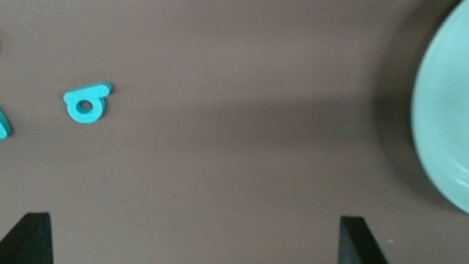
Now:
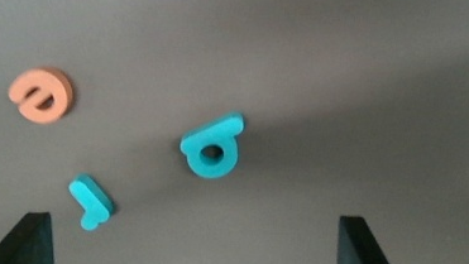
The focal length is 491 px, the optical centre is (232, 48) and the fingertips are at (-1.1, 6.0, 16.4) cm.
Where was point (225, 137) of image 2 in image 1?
[96, 97]
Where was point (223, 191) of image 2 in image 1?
[89, 133]
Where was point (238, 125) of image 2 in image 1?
[106, 90]
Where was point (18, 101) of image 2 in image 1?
out of view
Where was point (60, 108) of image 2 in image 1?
out of view
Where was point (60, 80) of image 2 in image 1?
out of view
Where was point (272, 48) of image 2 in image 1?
[138, 44]
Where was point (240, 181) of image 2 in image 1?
[102, 128]
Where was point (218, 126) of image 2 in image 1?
[92, 89]
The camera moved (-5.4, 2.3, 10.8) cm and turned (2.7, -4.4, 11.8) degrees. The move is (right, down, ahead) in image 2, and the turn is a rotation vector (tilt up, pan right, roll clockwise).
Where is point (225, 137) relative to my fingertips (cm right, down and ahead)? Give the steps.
In image 1: (96, 97)
Lens distortion: small
Corrected for the turn = (96, 97) rotated by (-2.7, 4.4, -11.8) degrees = (150, 142)
Parallax in x = 150 − 225 = -75 px
Pixels from centre = 150 − 232 = -82 px
Depth = (focal length × move right − pixels from centre × move ahead) ÷ parallax = (491 × (-5.4) − (-82) × 10.8) ÷ (-75) = (-2651.4 − (-885.6)) ÷ (-75) = -1765.8 ÷ (-75) = 23.5 cm
Right of the camera = (x − centre x) × depth ÷ focal length = (225 − 232) × 23.5 ÷ 491 = -0.3 cm
Down from the camera = (y − centre y) × depth ÷ focal length = (137 − 48) × 23.5 ÷ 491 = 4.3 cm
From the fingertips = (right, down, depth) − fingertips = (-0.3, 4.3, 23.5) − (-1.1, 6.0, 16.4) = (0.8, -1.7, 7.1) cm
Would the fingertips close on that exact spot? no
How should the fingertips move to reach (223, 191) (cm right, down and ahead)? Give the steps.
In image 1: (89, 133)
Lens distortion: small
Corrected for the turn = (89, 133) rotated by (-2.7, 4.4, -11.8) degrees = (150, 179)
Parallax in x = 150 − 223 = -73 px
Pixels from centre = 150 − 232 = -82 px
Depth = (focal length × move right − pixels from centre × move ahead) ÷ parallax = (491 × (-5.4) − (-82) × 10.8) ÷ (-73) = (-2651.4 − (-885.6)) ÷ (-73) = -1765.8 ÷ (-73) = 24.2 cm
Right of the camera = (x − centre x) × depth ÷ focal length = (223 − 232) × 24.2 ÷ 491 = -0.4 cm
Down from the camera = (y − centre y) × depth ÷ focal length = (191 − 48) × 24.2 ÷ 491 = 7.0 cm
From the fingertips = (right, down, depth) − fingertips = (-0.4, 7.0, 24.2) − (-1.1, 6.0, 16.4) = (0.7, 1.0, 7.8) cm
Would the fingertips close on that exact spot? no
